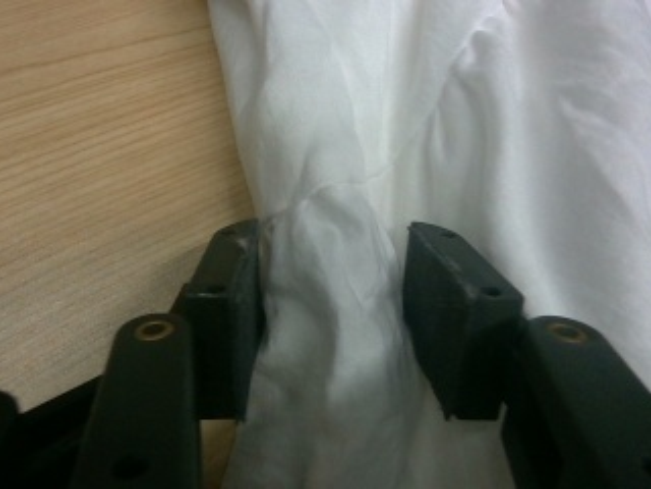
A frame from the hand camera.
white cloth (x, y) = (330, 306)
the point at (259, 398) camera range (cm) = 9.4
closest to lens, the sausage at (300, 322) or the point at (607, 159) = Not in view.
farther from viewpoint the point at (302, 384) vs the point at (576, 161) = point at (576, 161)
